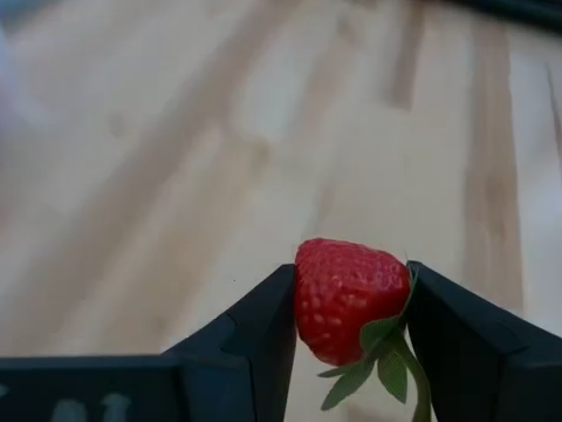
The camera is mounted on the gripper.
Question: Please verify whether the lens is less than 0.059 metres from the strawberry at pixel x=341, y=298.
A) No B) Yes
Answer: A

Question: Measure how much further back point x=376, y=54 is relative to point x=315, y=334.
A) 0.124 metres B) 0.260 metres
Answer: B

Question: Which object, point x=554, y=43 or point x=513, y=240, has more distance to the camera?
A) point x=554, y=43 B) point x=513, y=240
Answer: A

Question: So which is further, point x=179, y=121 or point x=336, y=304?
A) point x=336, y=304 B) point x=179, y=121
Answer: B

